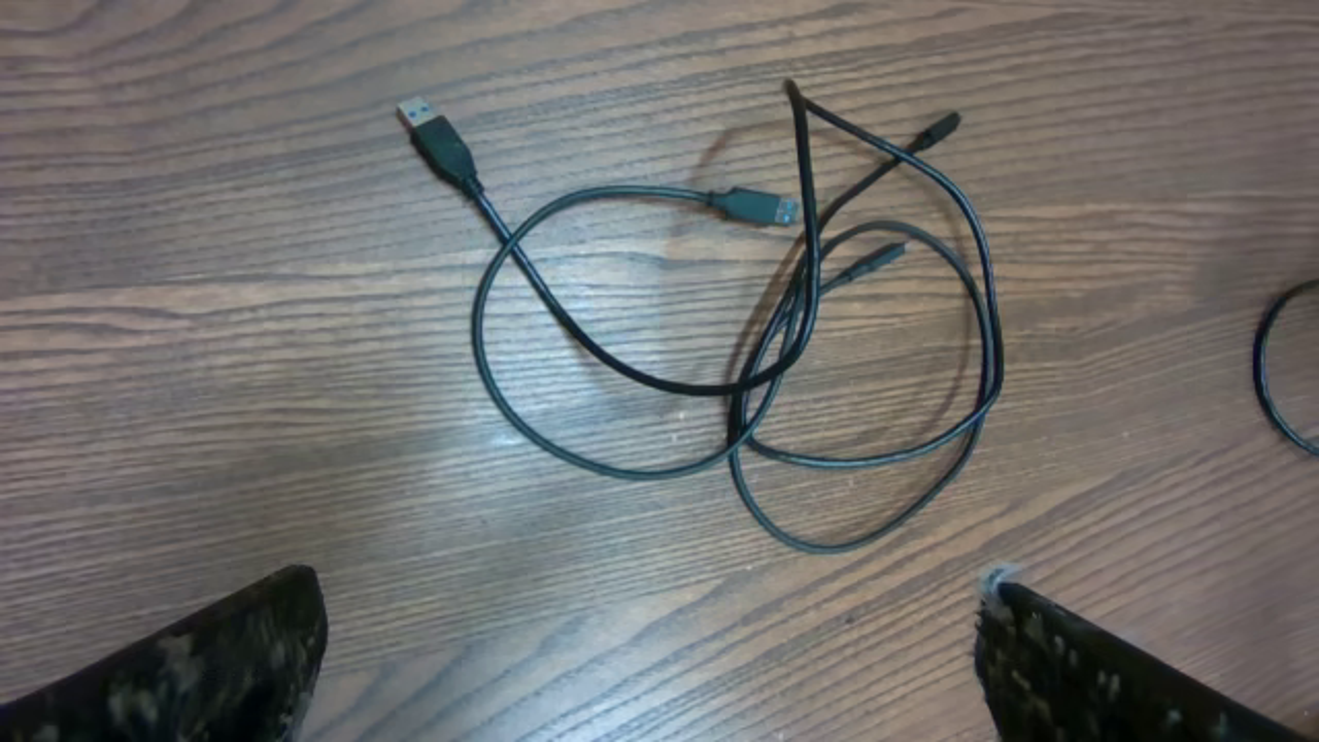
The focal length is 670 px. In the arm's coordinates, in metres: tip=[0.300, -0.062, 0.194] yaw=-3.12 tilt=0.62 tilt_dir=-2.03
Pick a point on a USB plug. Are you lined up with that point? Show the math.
USB plug: pixel (427, 128)
Where the gripper would land, going straight down: (511, 488)
Offset right in the image ≈ -0.040 m
Offset up in the image ≈ 0.150 m
Image right, in the arm's axes = (cos(yaw), sin(yaw)) = (cos(-3.12), sin(-3.12)) = (-1.000, -0.022)
Image up, in the arm's axes = (-sin(yaw), cos(yaw)) = (0.022, -1.000)
Move = offset right × image right + offset up × image up = -0.040 × (-1.000, -0.022) + 0.150 × (0.022, -1.000) = (0.043, -0.149) m
Goal = tip + move = (0.300, -0.062) + (0.043, -0.149) = (0.343, -0.211) m
Length of the move = √(0.043² + (-0.149)²) = 0.155 m
Lined up (within 0.02 m)? 0.155 ≥ 0.02, so no
